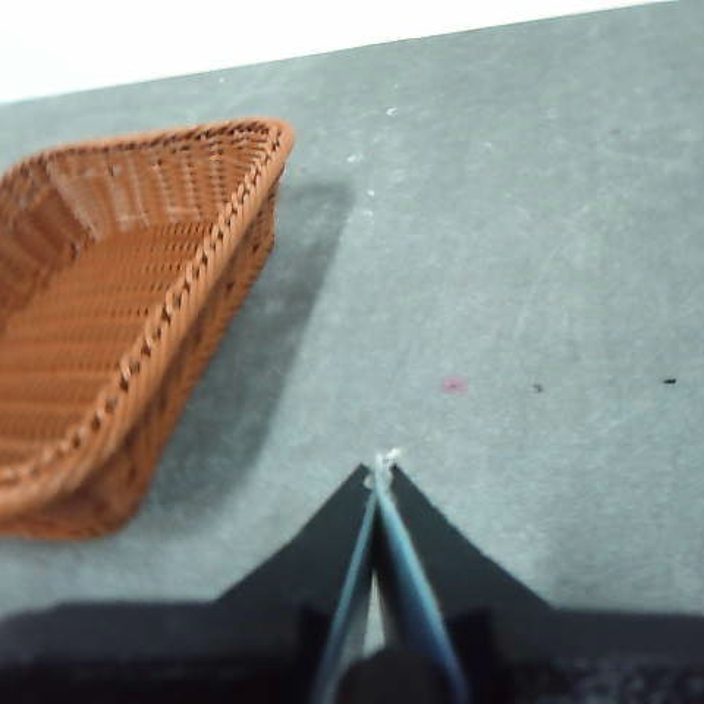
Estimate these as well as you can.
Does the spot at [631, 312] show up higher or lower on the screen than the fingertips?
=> higher
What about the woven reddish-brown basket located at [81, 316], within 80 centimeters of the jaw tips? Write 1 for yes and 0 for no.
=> 1
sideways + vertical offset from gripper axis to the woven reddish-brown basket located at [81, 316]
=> left 17.9 centimeters, then down 5.1 centimeters
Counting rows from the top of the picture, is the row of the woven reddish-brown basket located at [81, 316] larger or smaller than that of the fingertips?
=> smaller
